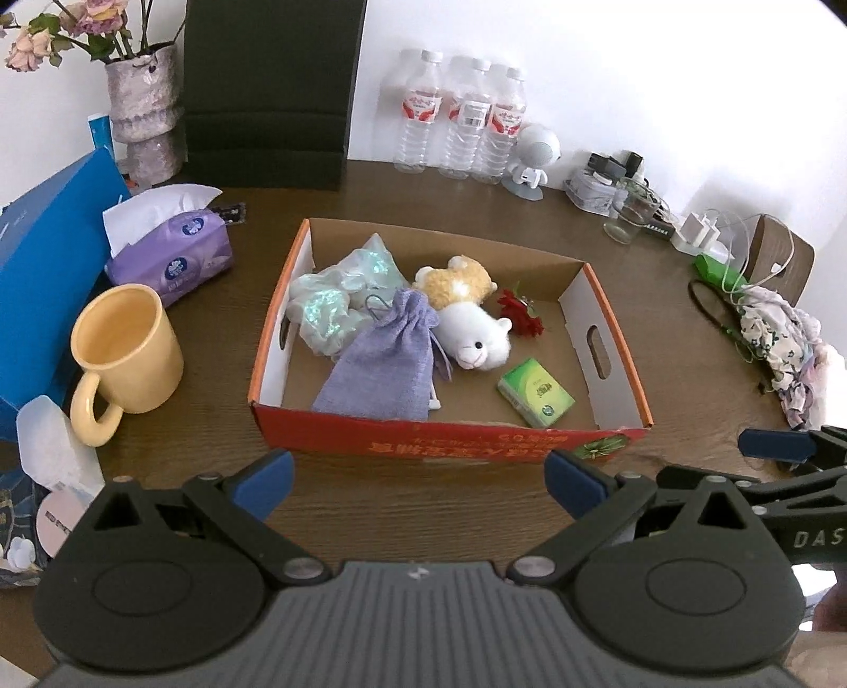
1. Would a 0.04 metres slot accommodate the green packet widthwise?
No.
2. Which would the camera see as farther away: the orange-rimmed cardboard box or the plush alpaca?
The plush alpaca.
3. Estimate the plush alpaca's real width, not how big it looks in the image. (Unit: metres)
0.073 metres.
4. which one is more distant the lilac drawstring pouch or the red flower
The red flower.
5. What's the distance to the pale green plastic bag from the camera position? (Unit: metres)
0.339 metres.
6. Can you tell how far the green packet is from the camera? (Unit: metres)
0.369 metres.
